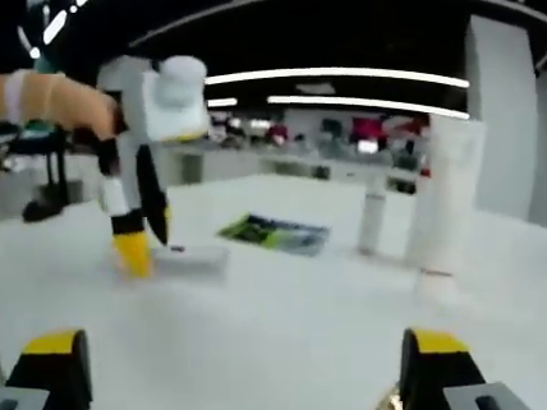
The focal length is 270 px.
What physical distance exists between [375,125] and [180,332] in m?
5.009

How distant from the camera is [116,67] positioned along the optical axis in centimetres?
367.0

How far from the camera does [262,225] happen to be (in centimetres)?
45.8

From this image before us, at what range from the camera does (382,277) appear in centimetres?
29.7

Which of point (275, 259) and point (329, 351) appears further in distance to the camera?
point (275, 259)

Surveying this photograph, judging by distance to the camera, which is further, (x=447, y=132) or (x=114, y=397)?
(x=447, y=132)

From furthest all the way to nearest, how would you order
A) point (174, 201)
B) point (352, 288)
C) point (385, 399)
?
point (174, 201) → point (352, 288) → point (385, 399)

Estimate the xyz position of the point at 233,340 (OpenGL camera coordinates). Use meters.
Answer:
(-0.028, -0.099, -0.180)

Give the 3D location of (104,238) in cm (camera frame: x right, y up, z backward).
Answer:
(-24.4, -4.7, -33.7)

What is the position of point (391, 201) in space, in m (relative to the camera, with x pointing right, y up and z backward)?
(0.375, 0.015, -0.804)

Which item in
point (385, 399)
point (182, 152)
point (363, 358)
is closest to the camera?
point (385, 399)

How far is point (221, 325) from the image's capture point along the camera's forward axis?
0.645ft

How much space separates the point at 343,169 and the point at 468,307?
7.603ft

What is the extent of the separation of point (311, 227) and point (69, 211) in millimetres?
480

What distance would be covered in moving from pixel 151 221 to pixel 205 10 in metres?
3.533

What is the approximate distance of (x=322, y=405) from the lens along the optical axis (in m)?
0.125

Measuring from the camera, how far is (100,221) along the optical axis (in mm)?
404

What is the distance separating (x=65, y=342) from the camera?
0.236ft

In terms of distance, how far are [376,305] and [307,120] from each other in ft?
15.674

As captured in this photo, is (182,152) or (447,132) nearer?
(447,132)

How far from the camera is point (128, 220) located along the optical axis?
0.723 feet

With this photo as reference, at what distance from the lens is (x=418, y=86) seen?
403.3 cm

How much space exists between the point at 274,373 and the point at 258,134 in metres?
4.939
